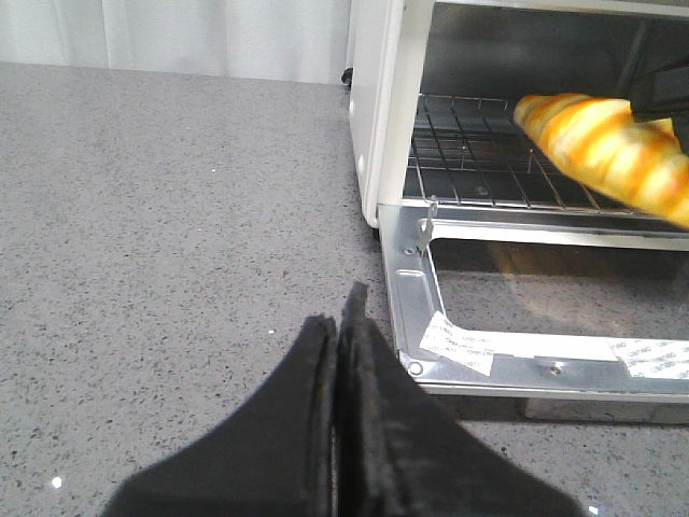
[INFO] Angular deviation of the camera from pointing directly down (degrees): 53
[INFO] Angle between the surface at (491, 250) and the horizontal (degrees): 1
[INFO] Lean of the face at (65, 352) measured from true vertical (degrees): 90
